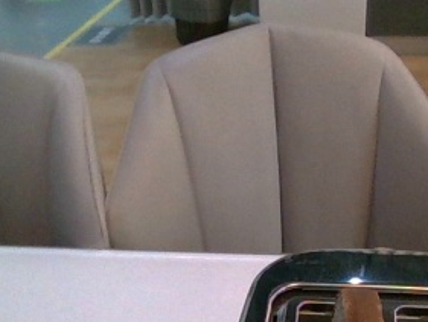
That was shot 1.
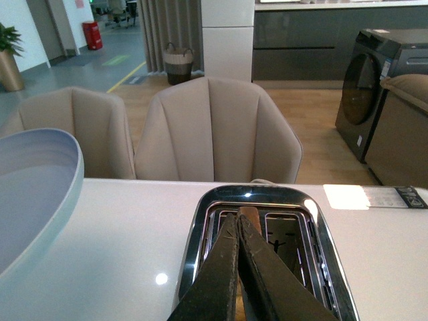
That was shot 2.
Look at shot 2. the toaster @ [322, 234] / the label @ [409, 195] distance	18.7 in
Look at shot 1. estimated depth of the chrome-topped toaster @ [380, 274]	13.4 in
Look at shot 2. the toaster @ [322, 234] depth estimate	11.1 in
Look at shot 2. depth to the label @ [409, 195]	24.2 in
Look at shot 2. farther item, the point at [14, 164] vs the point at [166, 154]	the point at [166, 154]
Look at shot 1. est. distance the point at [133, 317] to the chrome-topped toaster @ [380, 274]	13.5 in
